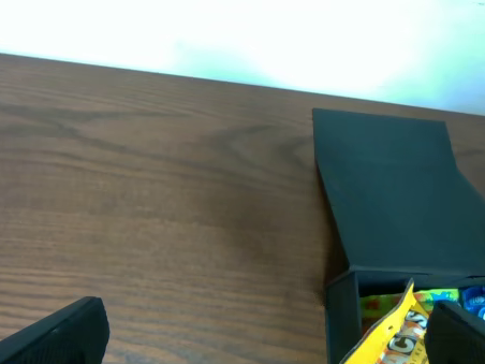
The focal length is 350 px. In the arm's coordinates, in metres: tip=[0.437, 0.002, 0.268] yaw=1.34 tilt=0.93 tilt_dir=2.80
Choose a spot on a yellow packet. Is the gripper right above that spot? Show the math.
Yellow packet: at (386, 361)
Where the gripper would land: (218, 353)
Gap right in the picture: about 0.132 m
Gap up in the picture: about -0.006 m
Picture right, in the arm's axes = (cos(yaw), sin(yaw)) = (cos(1.34), sin(1.34)) = (0.229, 0.973)
Picture up, in the arm's axes = (-sin(yaw), cos(yaw)) = (-0.973, 0.229)
Move = gap right * picture right + gap up * picture up = 0.132 * (0.229, 0.973) + (-0.006) * (-0.973, 0.229) = (0.036, 0.127) m
New position = tip + move = (0.437, 0.002) + (0.036, 0.127) = (0.473, 0.129) m
Length of the move = sqrt(0.036^2 + 0.127^2) = 0.132 m
Lined up (within 0.02 m)? 0.132 >= 0.02, so no
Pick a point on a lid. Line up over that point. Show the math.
Lid: at (420, 226)
Where the gripper would land: (218, 353)
Gap right in the picture: about 0.200 m
Gap up in the picture: about 0.124 m
Picture right, in the arm's axes = (cos(yaw), sin(yaw)) = (cos(1.34), sin(1.34)) = (0.229, 0.973)
Picture up, in the arm's axes = (-sin(yaw), cos(yaw)) = (-0.973, 0.229)
Move = gap right * picture right + gap up * picture up = 0.200 * (0.229, 0.973) + 0.124 * (-0.973, 0.229) = (-0.075, 0.223) m
New position = tip + move = (0.437, 0.002) + (-0.075, 0.223) = (0.362, 0.225) m
Length of the move = sqrt((-0.075)^2 + 0.223^2) = 0.235 m
Lined up already (within 0.02 m)? 0.235 >= 0.02, so no
